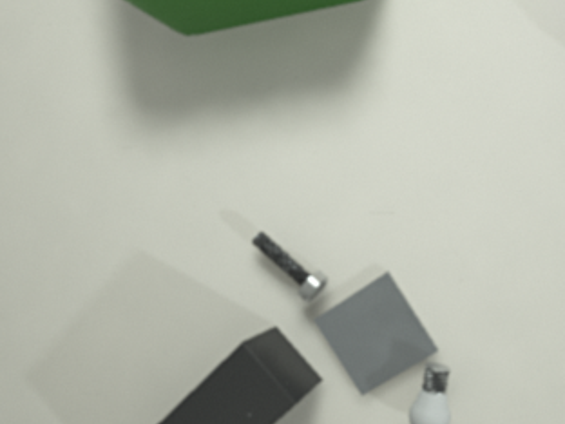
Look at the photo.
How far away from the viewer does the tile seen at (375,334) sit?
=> The tile seen at (375,334) sits about 27.9 cm away.
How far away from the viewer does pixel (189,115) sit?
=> Pixel (189,115) sits about 33.1 cm away.
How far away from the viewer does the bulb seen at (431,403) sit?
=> The bulb seen at (431,403) sits about 25.0 cm away.
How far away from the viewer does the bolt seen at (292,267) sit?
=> The bolt seen at (292,267) sits about 29.0 cm away.
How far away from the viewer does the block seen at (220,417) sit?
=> The block seen at (220,417) sits about 27.0 cm away.
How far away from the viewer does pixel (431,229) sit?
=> Pixel (431,229) sits about 27.3 cm away.
